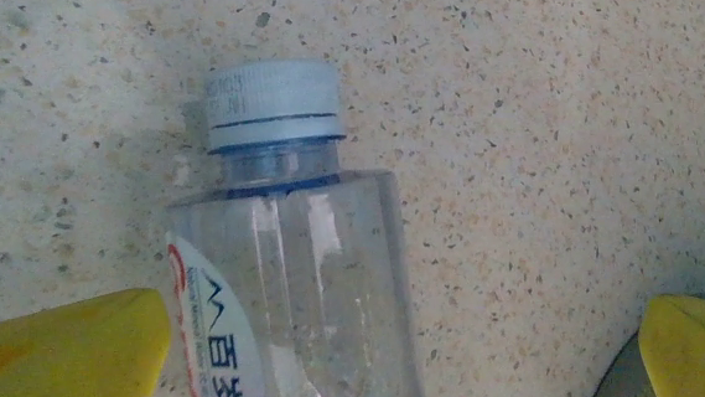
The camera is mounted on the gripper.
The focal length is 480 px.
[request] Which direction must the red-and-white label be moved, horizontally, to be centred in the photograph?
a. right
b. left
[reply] a
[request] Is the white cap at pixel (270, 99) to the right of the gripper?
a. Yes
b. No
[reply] b
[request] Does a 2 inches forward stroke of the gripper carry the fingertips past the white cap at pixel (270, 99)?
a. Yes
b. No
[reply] a
